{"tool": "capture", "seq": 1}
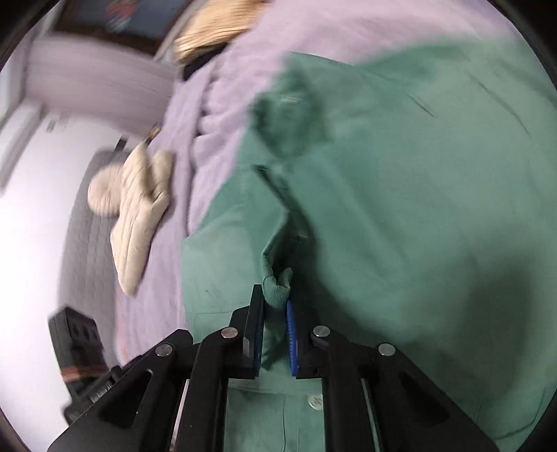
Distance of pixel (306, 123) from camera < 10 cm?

no

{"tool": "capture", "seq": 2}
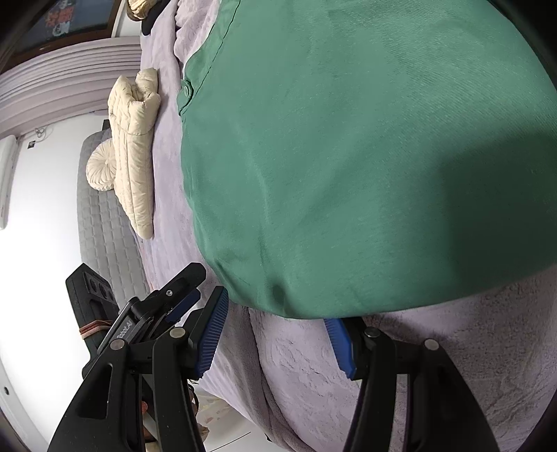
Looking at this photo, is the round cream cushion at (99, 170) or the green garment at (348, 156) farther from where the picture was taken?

round cream cushion

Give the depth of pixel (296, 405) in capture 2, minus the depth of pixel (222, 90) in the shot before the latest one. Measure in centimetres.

-24.5

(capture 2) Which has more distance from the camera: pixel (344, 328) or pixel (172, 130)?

pixel (172, 130)

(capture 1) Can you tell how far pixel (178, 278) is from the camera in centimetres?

33.1

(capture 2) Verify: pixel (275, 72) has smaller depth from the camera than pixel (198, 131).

yes

